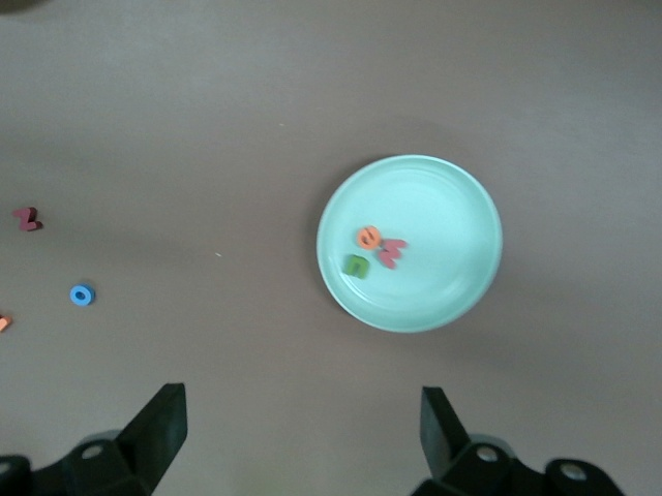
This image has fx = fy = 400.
[request] Can you estimate how wide the blue plate actually is? (Unit: centimeters)
[reply] 20.1 centimetres
